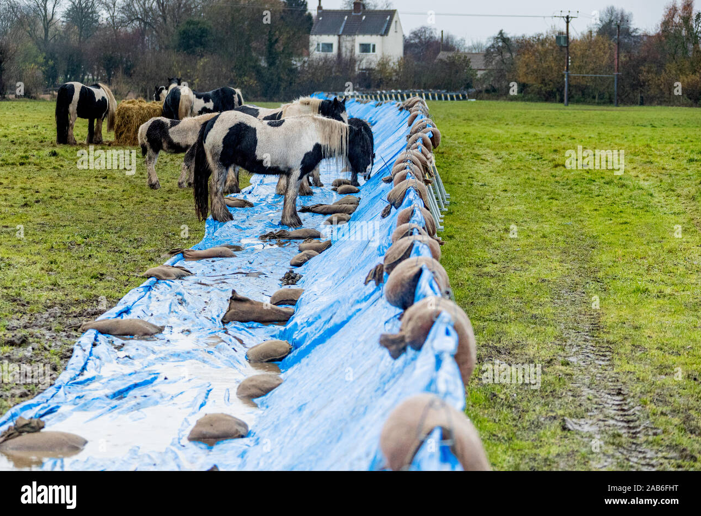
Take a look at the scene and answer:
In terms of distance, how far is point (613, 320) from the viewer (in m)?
6.63

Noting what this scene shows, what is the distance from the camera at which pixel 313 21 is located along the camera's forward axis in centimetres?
6910

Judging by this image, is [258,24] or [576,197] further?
[258,24]

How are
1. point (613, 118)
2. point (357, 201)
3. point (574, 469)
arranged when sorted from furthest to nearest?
1. point (613, 118)
2. point (357, 201)
3. point (574, 469)

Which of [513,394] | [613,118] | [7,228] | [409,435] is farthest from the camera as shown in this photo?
[613,118]

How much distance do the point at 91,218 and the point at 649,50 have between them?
172ft

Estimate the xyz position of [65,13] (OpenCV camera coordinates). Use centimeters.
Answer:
(-2411, -2061, 6152)

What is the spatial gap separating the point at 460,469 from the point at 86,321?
4.82m

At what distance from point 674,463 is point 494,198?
8.97m

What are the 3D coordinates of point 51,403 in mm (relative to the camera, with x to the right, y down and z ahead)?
(-1954, 948, 4760)

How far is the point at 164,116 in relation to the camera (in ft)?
60.3

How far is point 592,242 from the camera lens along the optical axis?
971 centimetres

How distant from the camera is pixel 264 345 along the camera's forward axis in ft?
19.4

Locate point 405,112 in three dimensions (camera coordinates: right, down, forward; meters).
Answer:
(1.24, -3.24, 16.28)

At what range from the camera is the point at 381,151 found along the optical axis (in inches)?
583

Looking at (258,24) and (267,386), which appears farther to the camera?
(258,24)

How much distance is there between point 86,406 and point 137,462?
0.90 m

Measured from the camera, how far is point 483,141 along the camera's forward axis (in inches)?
793

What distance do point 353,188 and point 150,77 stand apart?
28140 mm

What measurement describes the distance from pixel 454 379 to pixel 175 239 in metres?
7.57

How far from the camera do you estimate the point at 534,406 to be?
486cm

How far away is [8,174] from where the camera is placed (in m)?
14.0

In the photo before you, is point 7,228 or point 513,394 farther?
point 7,228
